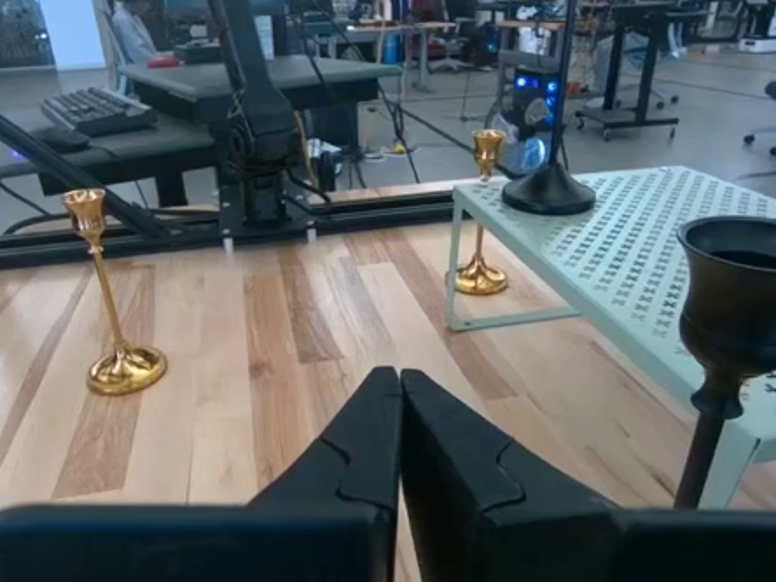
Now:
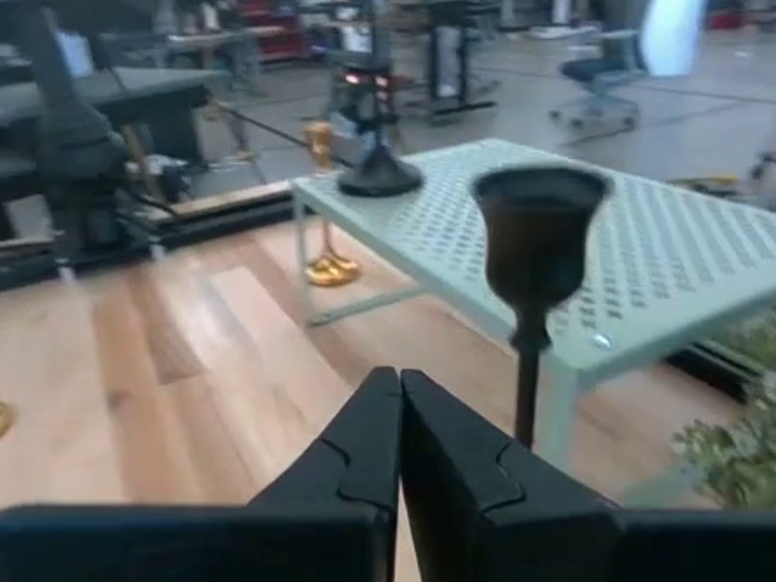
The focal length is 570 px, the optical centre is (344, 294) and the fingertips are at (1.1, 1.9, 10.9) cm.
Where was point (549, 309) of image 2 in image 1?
[741, 377]
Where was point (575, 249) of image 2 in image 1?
out of view
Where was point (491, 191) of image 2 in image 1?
[703, 239]
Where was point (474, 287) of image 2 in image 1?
[641, 326]
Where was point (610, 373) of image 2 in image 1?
out of view
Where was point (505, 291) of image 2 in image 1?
[704, 351]
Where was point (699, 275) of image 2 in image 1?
out of view
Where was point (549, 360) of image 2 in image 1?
[730, 426]
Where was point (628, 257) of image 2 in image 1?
out of view
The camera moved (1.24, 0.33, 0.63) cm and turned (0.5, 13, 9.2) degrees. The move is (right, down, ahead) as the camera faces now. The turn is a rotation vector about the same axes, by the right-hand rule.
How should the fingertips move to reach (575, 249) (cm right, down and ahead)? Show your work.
In image 1: out of view, so can't triangulate
Estimated depth ≈ 12.9 cm
Right of the camera = (x − centre x) × depth ÷ focal length = (575 − 344) × 12.9 ÷ 570 = 5.2 cm
Down from the camera = (y − centre y) × depth ÷ focal length = (249 − 294) × 12.9 ÷ 570 = -1.0 cm
Offset = (right, down, depth) − fingertips = (5.2, -1.0, 12.9) − (1.1, 1.9, 10.9) = (4.1, -2.9, 2.0) cm
Between the fingers? no
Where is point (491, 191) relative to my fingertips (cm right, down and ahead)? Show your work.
In image 1: (703, 239)
Lens distortion: small
Without the rotation = (703, 239) rotated by (-0.5, -13, -9.2) degrees = (532, 208)
Parallax in x = 532 − 491 = 41 px
Pixels from centre = 532 − 344 = 188 px
Depth = (focal length × move right − pixels from centre × move ahead) ÷ parallax = (570 × 1.24 − 188 × 0.63) ÷ 41 = (706.8 − 118.44) ÷ 41 = 588.36 ÷ 41 = 14.4 cm
Right of the camera = (x − centre x) × depth ÷ focal length = (491 − 344) × 14.4 ÷ 570 = 3.7 cm
Down from the camera = (y − centre y) × depth ÷ focal length = (191 − 294) × 14.4 ÷ 570 = -2.6 cm
Offset = (right, down, depth) − fingertips = (3.7, -2.6, 14.4) − (1.1, 1.9, 10.9) = (2.6, -4.5, 3.5) cm
Between the fingers? no
